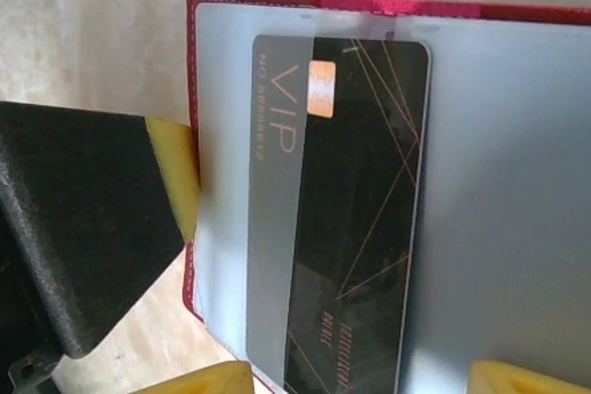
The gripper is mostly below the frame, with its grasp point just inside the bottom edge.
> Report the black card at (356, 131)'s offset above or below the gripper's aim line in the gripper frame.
up: 1.5 in
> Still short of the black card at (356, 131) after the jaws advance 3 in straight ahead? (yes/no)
no
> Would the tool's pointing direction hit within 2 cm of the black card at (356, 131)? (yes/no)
no
